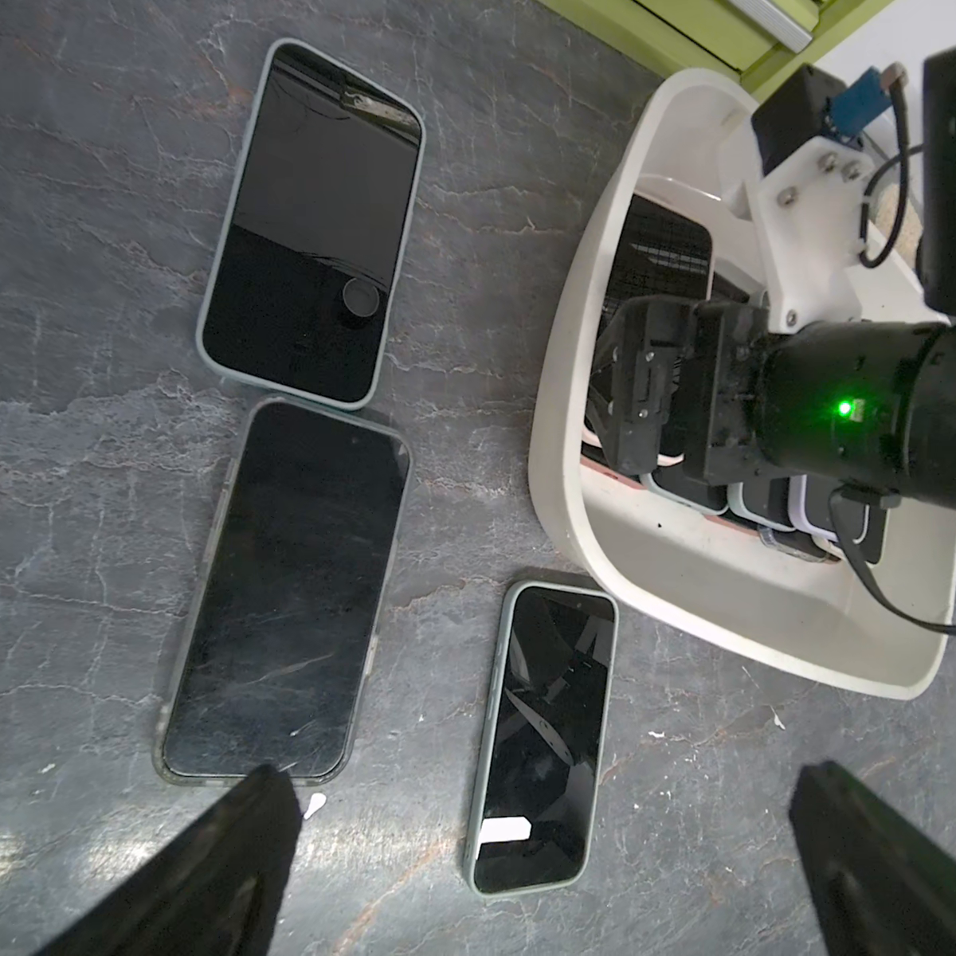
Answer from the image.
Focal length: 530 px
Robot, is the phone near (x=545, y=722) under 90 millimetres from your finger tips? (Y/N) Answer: N
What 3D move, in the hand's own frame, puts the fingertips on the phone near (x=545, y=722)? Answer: 2 millimetres right / 154 millimetres down / 144 millimetres forward
